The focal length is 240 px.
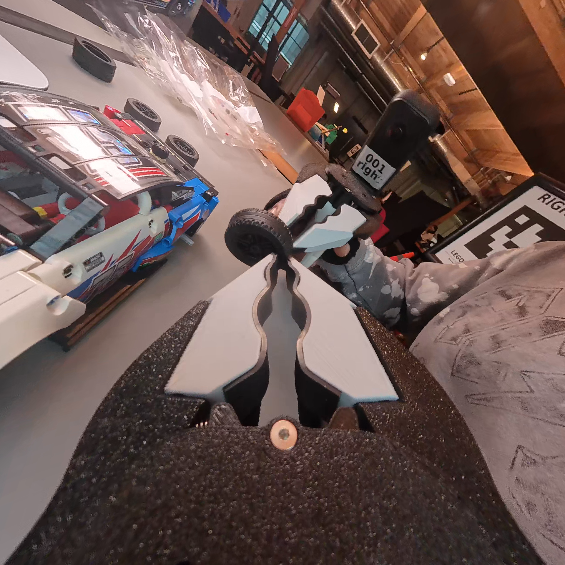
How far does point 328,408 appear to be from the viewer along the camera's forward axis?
0.070 metres

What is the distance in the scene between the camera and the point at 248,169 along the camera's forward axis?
1.678 feet

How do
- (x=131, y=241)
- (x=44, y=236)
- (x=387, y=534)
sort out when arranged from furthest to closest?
(x=131, y=241)
(x=44, y=236)
(x=387, y=534)

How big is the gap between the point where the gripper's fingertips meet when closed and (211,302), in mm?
67

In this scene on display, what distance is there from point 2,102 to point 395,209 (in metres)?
1.612

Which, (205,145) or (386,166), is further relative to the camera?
(205,145)

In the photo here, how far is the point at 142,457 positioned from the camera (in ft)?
0.158

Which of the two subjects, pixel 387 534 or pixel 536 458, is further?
pixel 536 458

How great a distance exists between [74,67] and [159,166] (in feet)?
0.897

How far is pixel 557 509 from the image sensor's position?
148 millimetres

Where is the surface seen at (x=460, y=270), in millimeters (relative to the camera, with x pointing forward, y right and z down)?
(355, 267, -18)

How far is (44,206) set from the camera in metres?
0.139

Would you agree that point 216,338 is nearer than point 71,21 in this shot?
Yes

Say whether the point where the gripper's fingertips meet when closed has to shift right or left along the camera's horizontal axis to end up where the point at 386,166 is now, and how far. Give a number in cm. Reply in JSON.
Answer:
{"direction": "right", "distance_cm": 10.4}

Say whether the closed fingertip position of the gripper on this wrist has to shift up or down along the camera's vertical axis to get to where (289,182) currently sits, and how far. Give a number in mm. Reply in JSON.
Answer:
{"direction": "up", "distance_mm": 273}

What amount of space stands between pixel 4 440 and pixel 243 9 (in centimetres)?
598.8

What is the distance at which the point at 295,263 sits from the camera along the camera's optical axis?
0.125 metres

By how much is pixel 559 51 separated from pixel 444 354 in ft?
14.757

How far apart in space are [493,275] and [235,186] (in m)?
0.403

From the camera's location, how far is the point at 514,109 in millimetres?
3110

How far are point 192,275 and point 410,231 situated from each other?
1217mm

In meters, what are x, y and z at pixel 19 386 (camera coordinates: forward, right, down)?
(0.109, -0.121, 0.048)

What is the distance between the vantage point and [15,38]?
0.822 feet

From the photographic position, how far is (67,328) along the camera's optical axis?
0.420 ft

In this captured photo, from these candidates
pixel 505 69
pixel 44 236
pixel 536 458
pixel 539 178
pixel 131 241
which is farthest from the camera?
pixel 505 69

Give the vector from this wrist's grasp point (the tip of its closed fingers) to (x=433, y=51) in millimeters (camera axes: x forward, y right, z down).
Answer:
(4332, 2864, -4358)

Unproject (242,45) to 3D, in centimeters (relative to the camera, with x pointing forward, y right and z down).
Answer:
(331.4, -55.7, -331.4)
